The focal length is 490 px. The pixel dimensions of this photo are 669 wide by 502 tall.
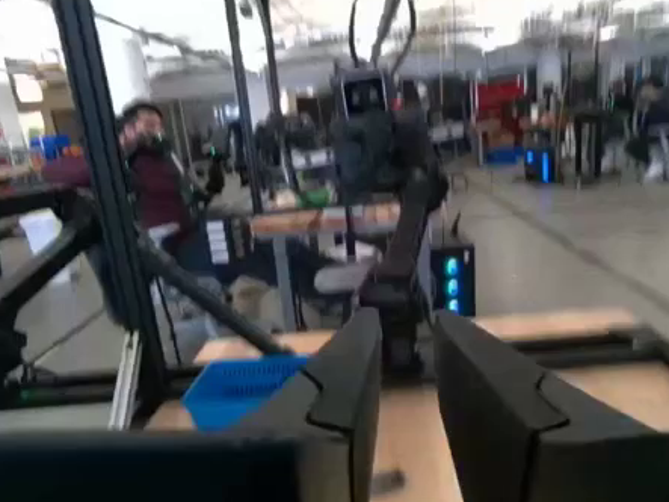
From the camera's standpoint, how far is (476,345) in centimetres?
8.5

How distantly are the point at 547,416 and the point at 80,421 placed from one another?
2.547 feet

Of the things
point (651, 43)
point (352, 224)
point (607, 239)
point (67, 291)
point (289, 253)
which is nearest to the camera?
point (352, 224)

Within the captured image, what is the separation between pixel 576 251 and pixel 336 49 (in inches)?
97.99

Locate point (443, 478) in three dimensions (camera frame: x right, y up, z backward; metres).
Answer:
(0.114, -0.237, -0.505)

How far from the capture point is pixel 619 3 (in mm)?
4460

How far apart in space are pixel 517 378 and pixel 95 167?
0.642 m

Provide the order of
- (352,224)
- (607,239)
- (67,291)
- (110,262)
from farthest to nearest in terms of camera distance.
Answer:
(67,291), (607,239), (352,224), (110,262)

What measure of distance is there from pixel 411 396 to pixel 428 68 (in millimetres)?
4705

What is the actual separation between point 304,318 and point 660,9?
183.42 inches

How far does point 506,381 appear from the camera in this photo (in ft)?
0.235

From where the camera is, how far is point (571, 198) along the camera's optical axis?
483.9 cm

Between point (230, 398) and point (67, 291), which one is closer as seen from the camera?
point (230, 398)

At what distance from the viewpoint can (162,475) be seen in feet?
0.115

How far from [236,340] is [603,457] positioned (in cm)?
87.0

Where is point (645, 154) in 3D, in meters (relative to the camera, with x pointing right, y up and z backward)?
(3.169, 0.976, -4.772)

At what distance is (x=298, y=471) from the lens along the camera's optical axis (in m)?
0.035

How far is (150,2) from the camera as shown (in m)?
3.793

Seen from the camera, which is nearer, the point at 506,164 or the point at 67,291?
the point at 67,291

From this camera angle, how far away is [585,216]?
439.8 centimetres

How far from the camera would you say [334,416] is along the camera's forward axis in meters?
0.062

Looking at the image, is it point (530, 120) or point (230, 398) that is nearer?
point (230, 398)

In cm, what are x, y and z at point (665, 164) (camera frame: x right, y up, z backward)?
(335.9, 88.1, -474.4)
